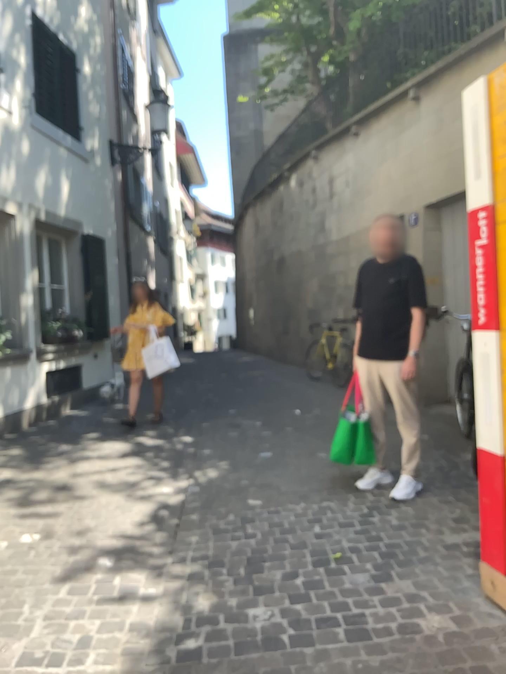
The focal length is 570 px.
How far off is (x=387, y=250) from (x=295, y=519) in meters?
1.82

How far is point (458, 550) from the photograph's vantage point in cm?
288

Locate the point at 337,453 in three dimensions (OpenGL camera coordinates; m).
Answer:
(0.60, -0.84, -4.08)

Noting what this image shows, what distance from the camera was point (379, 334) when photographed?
375 cm

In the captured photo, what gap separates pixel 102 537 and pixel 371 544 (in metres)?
1.55

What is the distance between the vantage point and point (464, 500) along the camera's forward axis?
3.61 m

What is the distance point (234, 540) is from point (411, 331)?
1722mm

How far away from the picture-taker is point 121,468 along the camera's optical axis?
4828mm

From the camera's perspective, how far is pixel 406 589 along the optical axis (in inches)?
100

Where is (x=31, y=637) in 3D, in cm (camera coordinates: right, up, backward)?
(-90, -123, -232)

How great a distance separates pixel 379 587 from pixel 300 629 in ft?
1.57

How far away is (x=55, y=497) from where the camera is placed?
4078mm

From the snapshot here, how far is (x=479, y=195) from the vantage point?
226cm

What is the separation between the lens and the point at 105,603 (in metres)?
2.60

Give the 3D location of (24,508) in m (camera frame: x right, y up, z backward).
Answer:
(-1.55, -1.17, -3.86)

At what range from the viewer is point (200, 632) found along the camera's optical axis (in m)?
2.34

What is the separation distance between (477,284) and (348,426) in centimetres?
203
